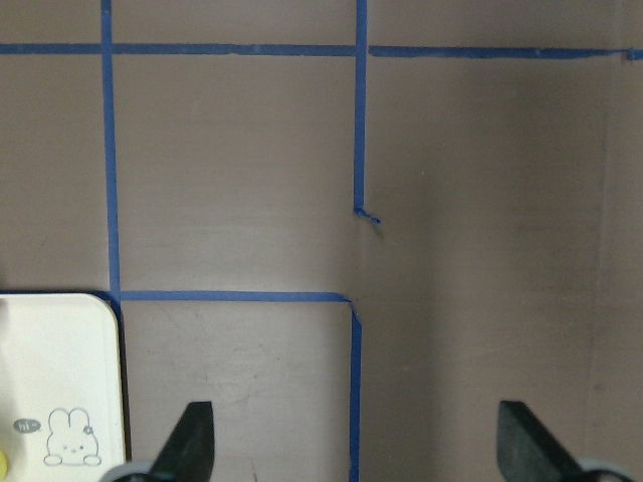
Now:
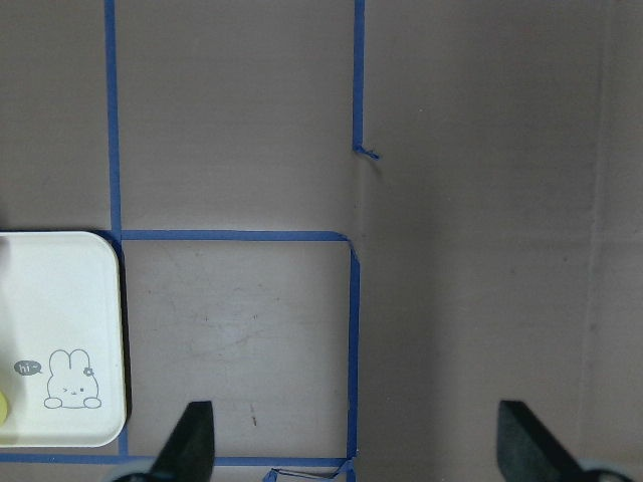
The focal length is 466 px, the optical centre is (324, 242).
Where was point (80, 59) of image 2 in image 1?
[78, 120]
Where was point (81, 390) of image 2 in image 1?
[81, 447]
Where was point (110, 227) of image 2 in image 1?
[108, 288]
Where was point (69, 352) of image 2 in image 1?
[69, 411]
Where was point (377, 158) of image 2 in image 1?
[378, 221]
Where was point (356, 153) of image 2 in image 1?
[357, 215]
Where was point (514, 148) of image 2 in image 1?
[518, 209]
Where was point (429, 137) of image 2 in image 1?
[431, 198]
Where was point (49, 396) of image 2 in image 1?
[49, 453]
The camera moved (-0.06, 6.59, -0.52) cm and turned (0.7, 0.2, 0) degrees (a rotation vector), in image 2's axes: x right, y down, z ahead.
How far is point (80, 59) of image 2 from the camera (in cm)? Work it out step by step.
Same point in image 1: (78, 120)
Lens distortion: small
With the camera's turn undone = (78, 120) rotated by (-0.7, -0.2, 0) degrees = (77, 126)
Disparity in y = 126 - 59 = 67 px
Pixels from centre = 126 - 242 = -116 px
Depth = (focal length * move down - pixels from centre * move ahead) / disparity = (466 * 6.59 - (-116) * (-0.52)) / 67 = (3070.94 - 60.32) / 67 = 3010.62 / 67 = 44.9 cm
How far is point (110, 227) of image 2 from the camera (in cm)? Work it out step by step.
Same point in image 1: (108, 288)
Lens distortion: small
With the camera's turn undone = (108, 288) rotated by (-0.7, -0.2, 0) degrees = (106, 294)
Disparity in y = 294 - 227 = 67 px
Pixels from centre = 294 - 242 = 52 px
Depth = (focal length * move down - pixels from centre * move ahead) / disparity = (466 * 6.59 - 52 * (-0.52)) / 67 = (3070.94 - (-27.04)) / 67 = 3097.98 / 67 = 46.2 cm
